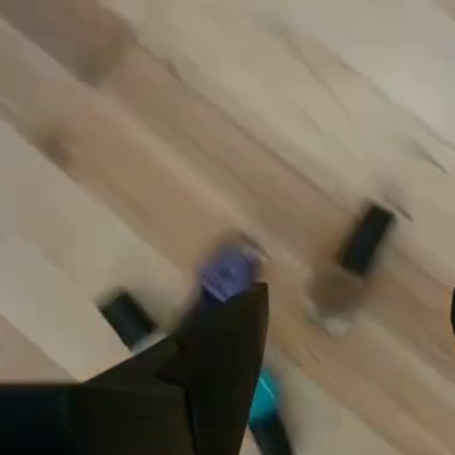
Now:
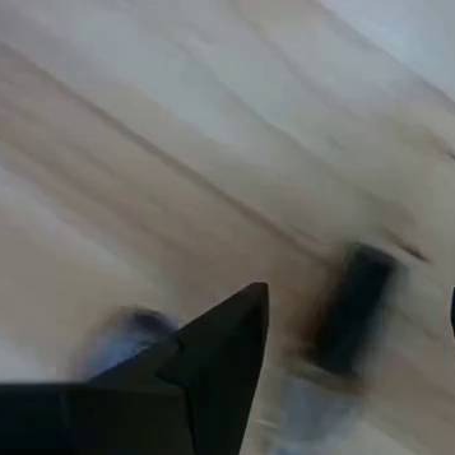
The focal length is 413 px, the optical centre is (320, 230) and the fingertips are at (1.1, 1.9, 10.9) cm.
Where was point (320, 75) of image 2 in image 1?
[354, 108]
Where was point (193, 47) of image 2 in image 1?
[287, 89]
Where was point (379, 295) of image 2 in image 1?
[382, 233]
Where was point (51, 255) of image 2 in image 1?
[190, 199]
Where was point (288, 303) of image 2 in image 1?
[322, 235]
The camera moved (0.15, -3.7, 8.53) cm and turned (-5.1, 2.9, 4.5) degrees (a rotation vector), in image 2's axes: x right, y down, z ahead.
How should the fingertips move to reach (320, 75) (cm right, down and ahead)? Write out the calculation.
Match in image 1: (354, 108)
Lens distortion: small, but there's too little parallax to triangulate reliably
Depth ≈ 10.9 cm
Right of the camera = (x − centre x) × depth ÷ focal length = (320 − 320) × 10.9 ÷ 413 = 0.0 cm
Down from the camera = (y − centre y) × depth ÷ focal length = (75 − 230) × 10.9 ÷ 413 = -4.1 cm
From the fingertips = (right, down, depth) − fingertips = (0.0, -4.1, 10.9) − (1.1, 1.9, 10.9) = (-1.1, -6.0, 0.0) cm
Is that point where the fingertips would close? no
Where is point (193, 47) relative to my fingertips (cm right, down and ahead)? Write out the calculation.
Match in image 1: (287, 89)
Lens distortion: small
Corrected for the turn = (287, 89) rotated by (5.1, -2.9, -4.5) degrees = (251, 50)
Shift in x = 251 − 193 = 58 px
Pixels from centre = 251 − 320 = -69 px
Depth = (focal length × move right − pixels from centre × move ahead) ÷ shift = (413 × 0.15 − (-69) × 8.53) ÷ 58 = (61.95 − (-588.57)) ÷ 58 = 650.52 ÷ 58 = 11.2 cm
Right of the camera = (x − centre x) × depth ÷ focal length = (193 − 320) × 11.2 ÷ 413 = -3.4 cm
Down from the camera = (y − centre y) × depth ÷ focal length = (47 − 230) × 11.2 ÷ 413 = -5.0 cm
From the fingertips = (right, down, depth) − fingertips = (-3.4, -5.0, 11.2) − (1.1, 1.9, 10.9) = (-4.5, -6.9, 0.3) cm
Is that point where the fingertips would close? no
